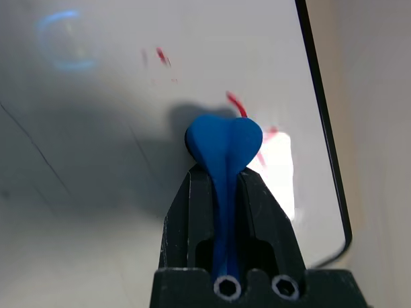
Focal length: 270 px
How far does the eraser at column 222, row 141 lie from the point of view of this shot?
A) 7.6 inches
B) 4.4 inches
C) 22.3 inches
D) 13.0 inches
B

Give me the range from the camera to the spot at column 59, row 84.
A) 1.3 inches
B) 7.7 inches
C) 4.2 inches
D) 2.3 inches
C

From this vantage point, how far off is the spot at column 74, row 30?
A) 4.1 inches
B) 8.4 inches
A

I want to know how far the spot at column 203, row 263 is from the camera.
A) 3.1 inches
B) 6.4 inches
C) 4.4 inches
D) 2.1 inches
A

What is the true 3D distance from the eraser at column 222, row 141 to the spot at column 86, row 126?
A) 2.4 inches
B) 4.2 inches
A

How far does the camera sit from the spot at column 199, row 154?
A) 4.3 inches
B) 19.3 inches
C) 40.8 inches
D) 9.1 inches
A

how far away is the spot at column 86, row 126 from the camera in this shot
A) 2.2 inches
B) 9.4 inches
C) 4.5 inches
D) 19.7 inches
C

